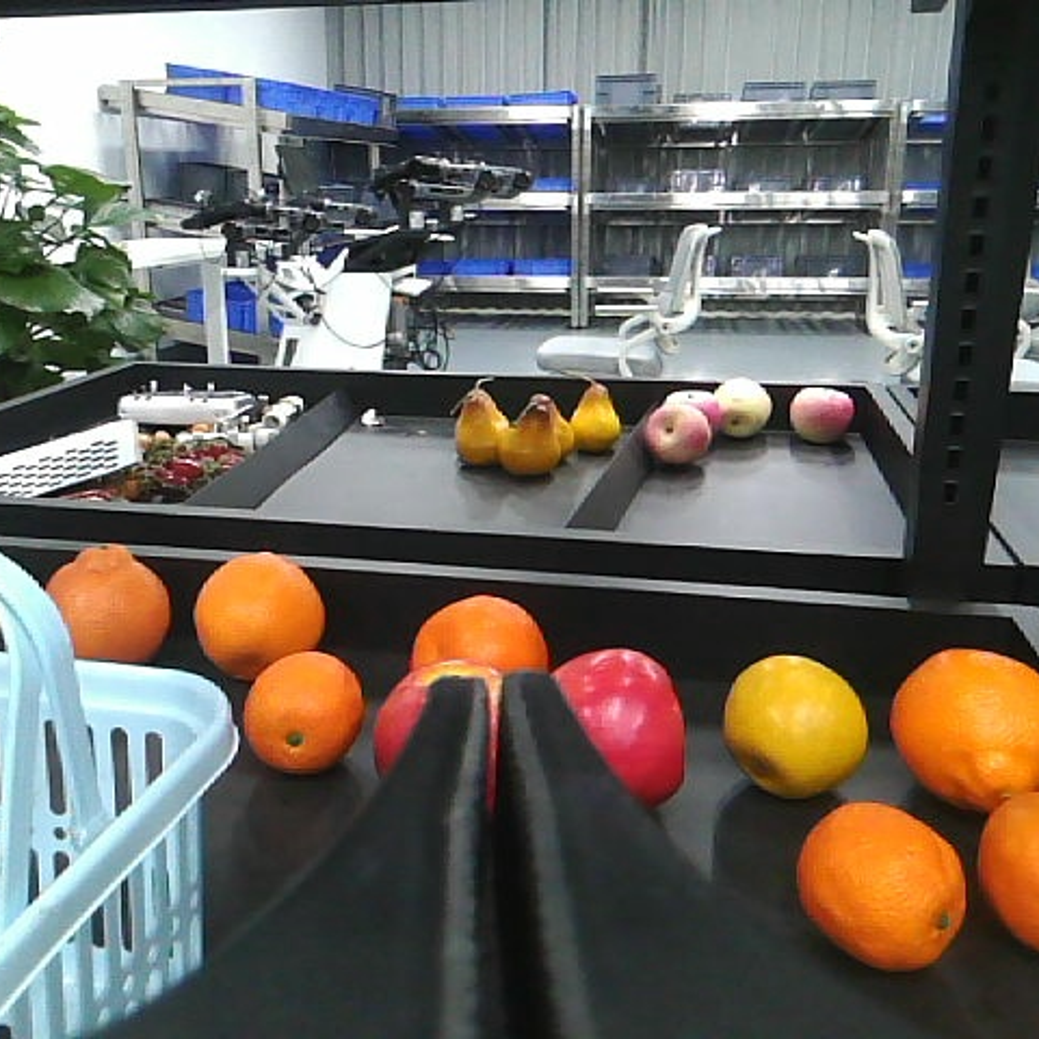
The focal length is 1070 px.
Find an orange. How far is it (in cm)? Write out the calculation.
Position in the image: (884, 888)
Edge pixels: (838, 943), (927, 825)
Apparent span = √((927 − 838)² + (943 − 825)²) = 148 px
Actual span ≈ 6.8 cm
Distance from the camera = focal length × actual span / apparent span = 1070 × 6.8 / 148 = 49.2 cm
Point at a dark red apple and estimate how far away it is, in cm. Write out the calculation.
Position in the image: (617, 691)
Edge pixels: (597, 652), (676, 789)
Apparent span = √((676 − 597)² + (789 − 652)²) = 158 px
Actual span ≈ 8.7 cm
Distance from the camera = focal length × actual span / apparent span = 1070 × 8.7 / 158 = 58.9 cm
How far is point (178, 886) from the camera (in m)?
0.417
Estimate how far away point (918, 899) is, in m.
0.480
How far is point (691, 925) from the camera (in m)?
0.071
